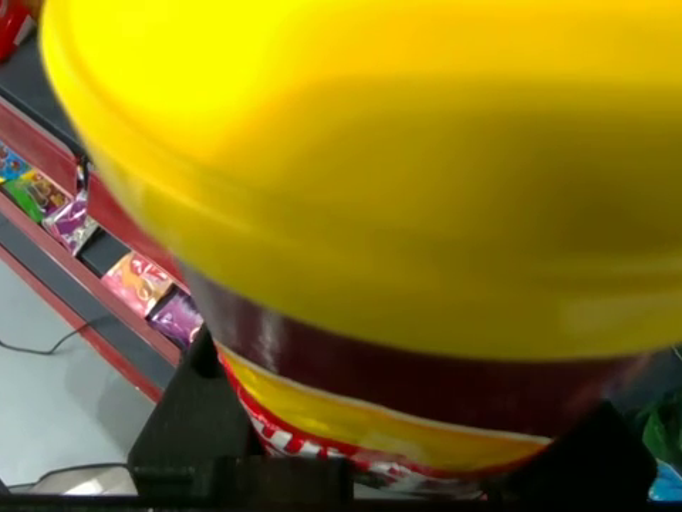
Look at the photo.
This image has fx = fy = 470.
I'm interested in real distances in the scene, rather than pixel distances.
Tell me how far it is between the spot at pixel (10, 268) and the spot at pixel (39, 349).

The distance from the spot at pixel (10, 268) to the spot at pixel (39, 349) is 25.3 centimetres.

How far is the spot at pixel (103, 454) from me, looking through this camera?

In this image, the depth of the spot at pixel (103, 454) is roughly 109.4 centimetres.

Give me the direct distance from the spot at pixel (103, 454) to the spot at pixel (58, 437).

Between the spot at pixel (103, 454) and the spot at pixel (58, 437), the distance is 12.1 centimetres.

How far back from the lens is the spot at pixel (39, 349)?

The z-distance from the camera to the spot at pixel (39, 349) is 119.1 centimetres.

